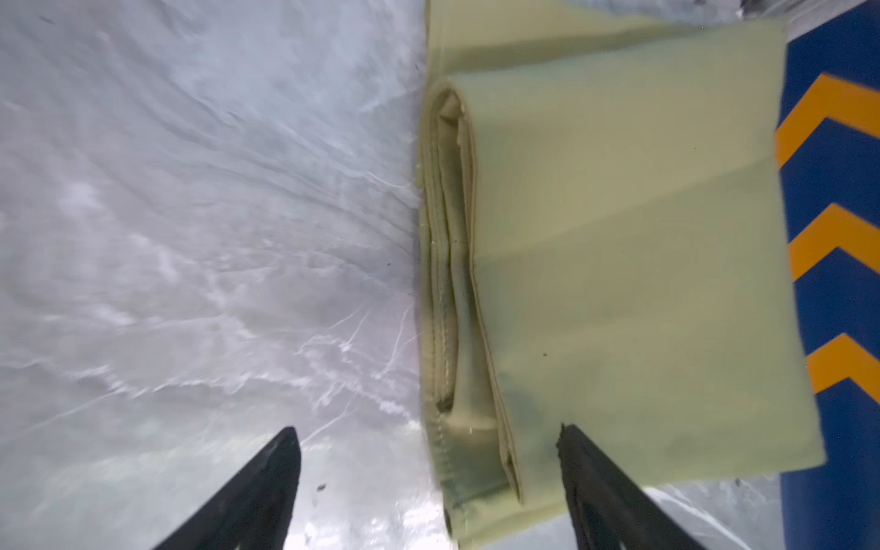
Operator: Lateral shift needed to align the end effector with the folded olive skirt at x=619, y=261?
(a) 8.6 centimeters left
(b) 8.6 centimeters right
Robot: b
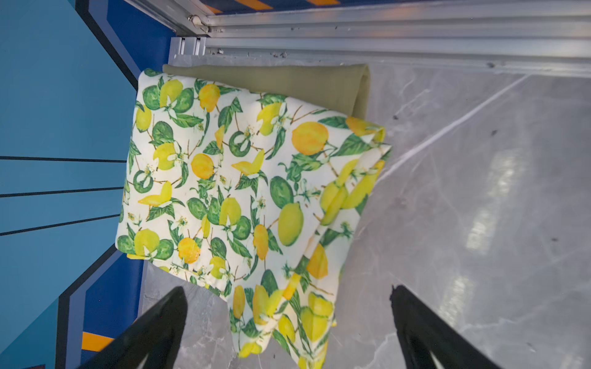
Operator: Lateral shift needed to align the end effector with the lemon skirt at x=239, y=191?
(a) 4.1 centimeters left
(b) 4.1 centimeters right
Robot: a
